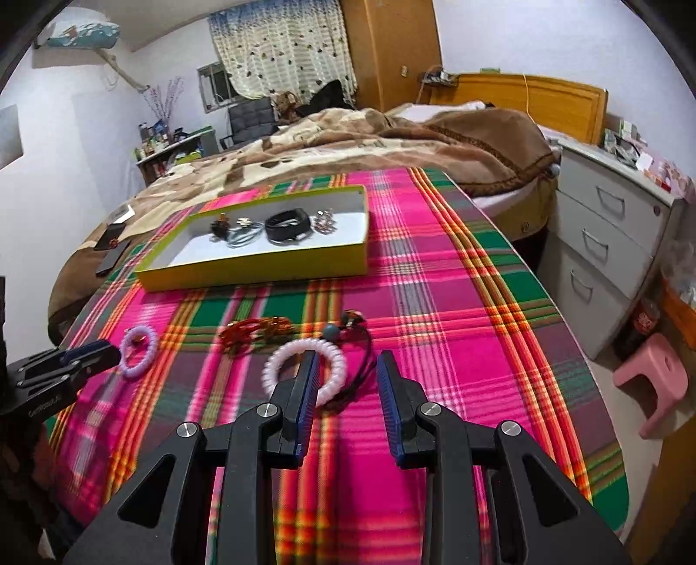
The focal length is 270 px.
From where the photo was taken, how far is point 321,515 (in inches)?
3.84

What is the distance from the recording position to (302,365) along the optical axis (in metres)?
0.106

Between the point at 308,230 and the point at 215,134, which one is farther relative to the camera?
the point at 215,134

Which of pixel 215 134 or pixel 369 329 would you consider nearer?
pixel 369 329

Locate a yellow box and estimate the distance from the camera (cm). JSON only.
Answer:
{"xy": [261, 270], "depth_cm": 23.8}

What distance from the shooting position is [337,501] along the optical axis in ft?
0.340

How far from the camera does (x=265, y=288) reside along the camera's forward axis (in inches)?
9.55

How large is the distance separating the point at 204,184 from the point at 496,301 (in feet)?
3.103

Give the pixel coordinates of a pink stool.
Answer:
(653, 370)

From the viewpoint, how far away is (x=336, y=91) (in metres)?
2.063

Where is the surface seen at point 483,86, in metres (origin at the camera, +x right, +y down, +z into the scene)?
(0.812, -1.217, 1.079)

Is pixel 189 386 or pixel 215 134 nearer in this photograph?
pixel 189 386

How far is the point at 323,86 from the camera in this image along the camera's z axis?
206.9 centimetres

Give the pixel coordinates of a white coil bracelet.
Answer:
(279,361)

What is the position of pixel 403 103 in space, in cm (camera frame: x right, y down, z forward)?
(43.6, -143.8, 164.0)

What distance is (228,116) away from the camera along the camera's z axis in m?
2.023

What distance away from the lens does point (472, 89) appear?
3.844 feet

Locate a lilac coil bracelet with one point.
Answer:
[139, 348]

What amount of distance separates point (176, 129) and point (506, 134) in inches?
109.79

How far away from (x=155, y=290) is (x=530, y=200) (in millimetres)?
891

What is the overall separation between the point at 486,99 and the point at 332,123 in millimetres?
931
